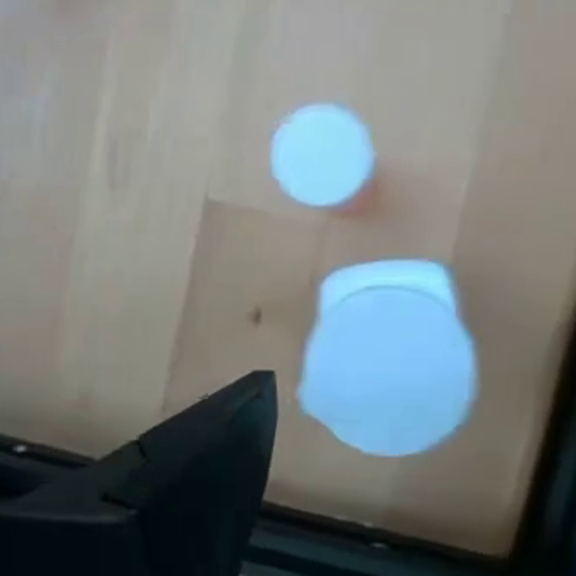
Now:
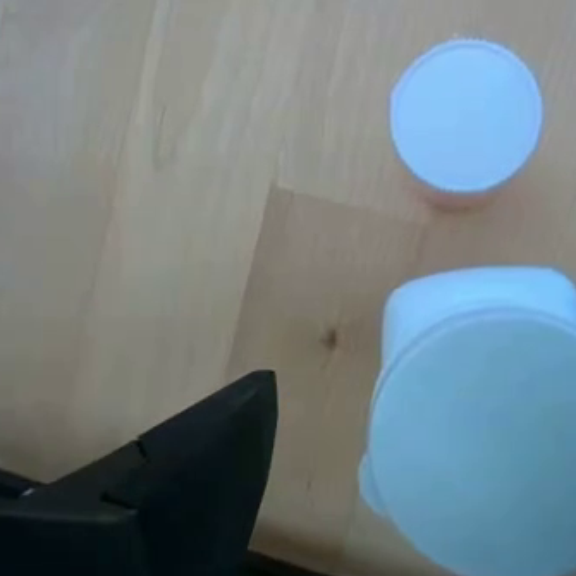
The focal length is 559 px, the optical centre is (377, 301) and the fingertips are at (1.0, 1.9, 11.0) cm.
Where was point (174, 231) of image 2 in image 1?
[129, 237]
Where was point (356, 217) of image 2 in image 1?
[272, 221]
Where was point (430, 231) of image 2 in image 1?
[328, 230]
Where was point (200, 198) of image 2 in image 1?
[148, 210]
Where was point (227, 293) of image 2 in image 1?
[174, 285]
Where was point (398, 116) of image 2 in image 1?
[278, 156]
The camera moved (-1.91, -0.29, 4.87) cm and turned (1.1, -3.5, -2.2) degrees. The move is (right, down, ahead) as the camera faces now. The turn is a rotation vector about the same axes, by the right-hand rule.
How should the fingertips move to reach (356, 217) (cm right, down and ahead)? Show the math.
Same point in image 1: (272, 221)
Lens distortion: small
With the camera's turn undone = (272, 221) rotated by (-1.1, 3.5, 2.2) degrees = (310, 229)
Shift in x = 310 − 356 = -46 px
Pixels from centre = 310 − 377 = -67 px
Depth = (focal length × move right − pixels from centre × move ahead) / shift = (559 × (-1.91) − (-67) × 4.87) / (-46) = (-1067.69 − (-326.29)) / (-46) = -741.4 / (-46) = 16.1 cm
Right of the camera = (x − centre x) × depth / focal length = (356 − 377) × 16.1 / 559 = -0.6 cm
Down from the camera = (y − centre y) × depth / focal length = (217 − 301) × 16.1 / 559 = -2.4 cm
From the fingertips = (right, down, depth) − fingertips = (-0.6, -2.4, 16.1) − (1.0, 1.9, 11.0) = (-1.6, -4.3, 5.1) cm
Is that point where the fingertips would close? no
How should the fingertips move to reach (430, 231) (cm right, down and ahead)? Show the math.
Same point in image 1: (328, 230)
Lens distortion: small
With the camera's turn undone = (328, 230) rotated by (-1.1, 3.5, 2.2) degrees = (365, 240)
Shift in x = 365 − 430 = -65 px
Pixels from centre = 365 − 377 = -12 px
Depth = (focal length × move right − pixels from centre × move ahead) / shift = (559 × (-1.91) − (-12) × 4.87) / (-65) = (-1067.69 − (-58.44)) / (-65) = -1009.25 / (-65) = 15.5 cm
Right of the camera = (x − centre x) × depth / focal length = (430 − 377) × 15.5 / 559 = 1.5 cm
Down from the camera = (y − centre y) × depth / focal length = (231 − 301) × 15.5 / 559 = -1.9 cm
From the fingertips = (right, down, depth) − fingertips = (1.5, -1.9, 15.5) − (1.0, 1.9, 11.0) = (0.5, -3.8, 4.5) cm
Is that point where the fingertips would close? no
